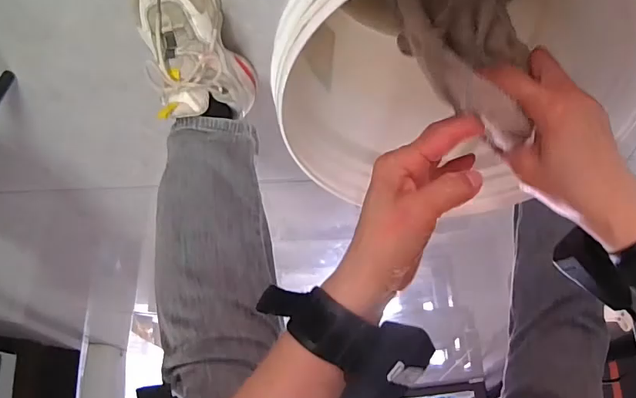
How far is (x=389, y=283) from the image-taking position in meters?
0.281

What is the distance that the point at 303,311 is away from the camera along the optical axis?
29.5 cm

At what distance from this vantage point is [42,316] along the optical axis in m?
2.089

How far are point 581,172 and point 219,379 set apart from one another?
12.05 inches

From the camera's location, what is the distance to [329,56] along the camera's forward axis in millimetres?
405

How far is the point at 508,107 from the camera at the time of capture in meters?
0.272

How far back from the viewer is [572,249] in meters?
0.298

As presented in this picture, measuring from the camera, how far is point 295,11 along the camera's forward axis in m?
0.245

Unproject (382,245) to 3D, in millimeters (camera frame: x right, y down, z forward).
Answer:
(37, 27, 272)

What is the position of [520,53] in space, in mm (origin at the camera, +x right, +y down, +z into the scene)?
(139, -99, 294)

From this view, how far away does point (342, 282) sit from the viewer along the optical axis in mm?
291

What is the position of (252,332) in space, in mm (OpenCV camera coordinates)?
(-57, 114, 392)

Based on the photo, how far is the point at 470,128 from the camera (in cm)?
29.0
